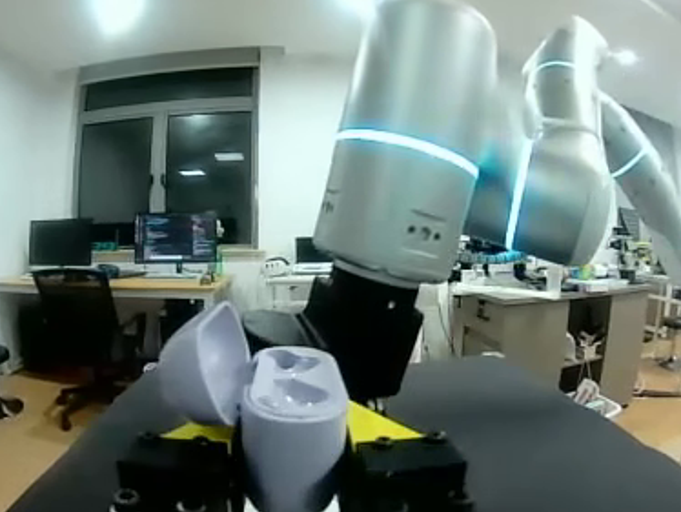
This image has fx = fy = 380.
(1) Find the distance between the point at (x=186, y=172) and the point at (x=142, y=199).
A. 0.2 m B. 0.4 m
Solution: B
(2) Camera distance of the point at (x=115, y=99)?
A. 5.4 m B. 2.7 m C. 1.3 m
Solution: B
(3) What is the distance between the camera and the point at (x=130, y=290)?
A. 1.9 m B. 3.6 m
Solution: A
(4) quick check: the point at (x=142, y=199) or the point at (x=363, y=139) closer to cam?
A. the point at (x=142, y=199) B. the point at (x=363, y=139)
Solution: B
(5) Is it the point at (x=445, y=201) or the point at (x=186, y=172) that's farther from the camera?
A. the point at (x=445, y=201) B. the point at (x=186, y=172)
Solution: B
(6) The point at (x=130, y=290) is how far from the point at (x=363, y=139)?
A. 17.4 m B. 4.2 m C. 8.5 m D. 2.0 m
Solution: D
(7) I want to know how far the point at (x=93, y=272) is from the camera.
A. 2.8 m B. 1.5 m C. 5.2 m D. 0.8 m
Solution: B
